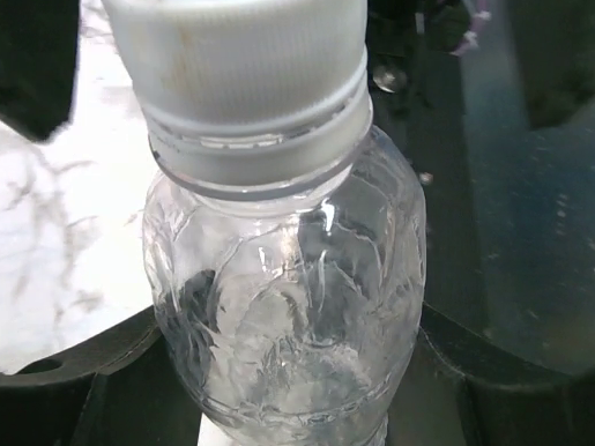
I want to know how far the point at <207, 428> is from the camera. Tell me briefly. Looks like 0.296 m.
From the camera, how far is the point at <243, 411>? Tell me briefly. It's 0.080 m away.
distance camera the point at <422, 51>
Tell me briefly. Looks like 0.432 m.
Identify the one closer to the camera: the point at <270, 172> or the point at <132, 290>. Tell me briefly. The point at <270, 172> is the nearer one.
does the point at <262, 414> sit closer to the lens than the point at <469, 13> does yes
